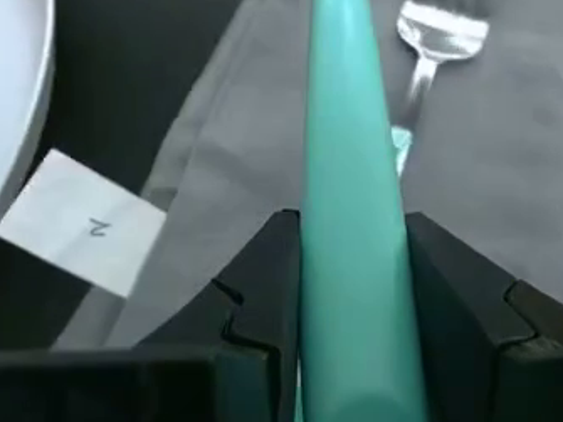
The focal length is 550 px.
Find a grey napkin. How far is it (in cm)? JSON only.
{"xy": [498, 170], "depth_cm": 16.2}
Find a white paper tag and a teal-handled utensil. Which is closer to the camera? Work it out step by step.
White paper tag: pixel (79, 221), depth ≈ 14.9 cm
Teal-handled utensil: pixel (363, 384), depth ≈ 7.7 cm
Depths: 7.7 < 14.9
Answer: teal-handled utensil
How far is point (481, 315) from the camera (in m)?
0.066
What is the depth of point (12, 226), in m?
0.144
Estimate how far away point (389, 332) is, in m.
0.080
